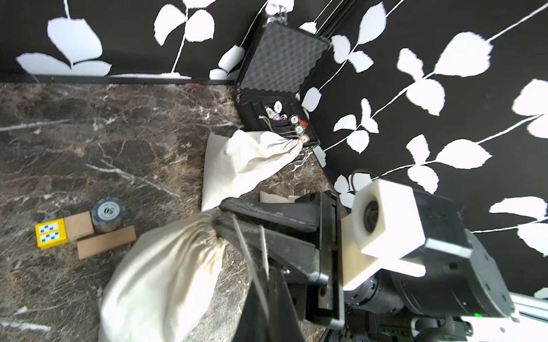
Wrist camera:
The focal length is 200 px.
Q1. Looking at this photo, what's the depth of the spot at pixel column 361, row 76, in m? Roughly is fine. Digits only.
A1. 0.69

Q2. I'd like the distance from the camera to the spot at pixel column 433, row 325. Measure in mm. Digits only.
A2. 202

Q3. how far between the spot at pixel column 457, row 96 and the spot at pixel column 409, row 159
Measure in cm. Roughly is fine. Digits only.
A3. 20

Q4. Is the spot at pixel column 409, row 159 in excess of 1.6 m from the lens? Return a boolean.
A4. False

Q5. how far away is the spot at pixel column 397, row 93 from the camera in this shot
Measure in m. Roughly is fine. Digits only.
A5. 0.63

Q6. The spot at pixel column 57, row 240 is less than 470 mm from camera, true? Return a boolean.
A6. True

